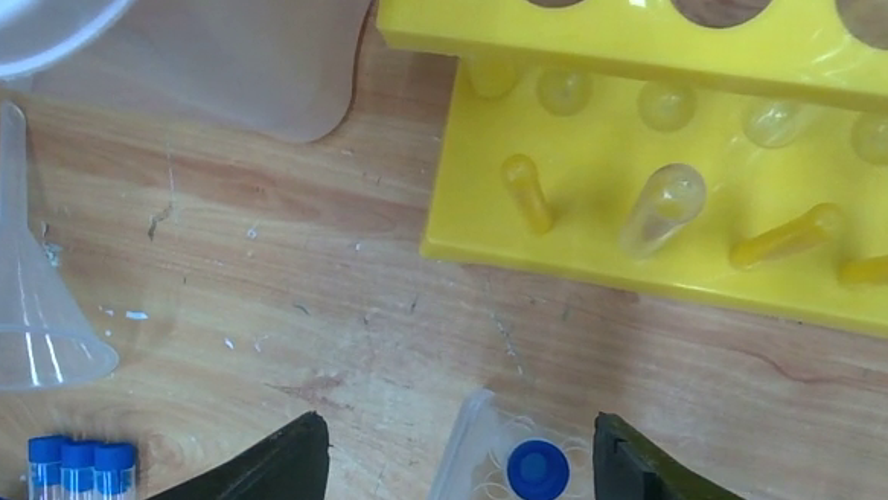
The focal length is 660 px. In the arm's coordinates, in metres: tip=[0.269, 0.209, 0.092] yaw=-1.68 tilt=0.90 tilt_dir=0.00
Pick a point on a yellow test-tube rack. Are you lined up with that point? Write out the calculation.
Yellow test-tube rack: at (762, 180)
Where the gripper would land if it went straight down: (499, 406)
Gap right in the picture ≈ 0.082 m
Gap up in the picture ≈ 0.070 m
Picture right, in the arm's axes = (cos(yaw), sin(yaw)) = (cos(-1.68), sin(-1.68)) = (-0.109, -0.994)
Picture up, in the arm's axes = (-sin(yaw), cos(yaw)) = (0.994, -0.109)
Move = gap right × picture right + gap up × picture up = 0.082 × (-0.109, -0.994) + 0.070 × (0.994, -0.109) = (0.061, -0.089) m
Goal = tip + move = (0.269, 0.209) + (0.061, -0.089) = (0.330, 0.120) m
Distance to move = √(0.061² + (-0.089)²) = 0.108 m
Lined up (within 0.02 m)? 0.108 ≥ 0.02, so no
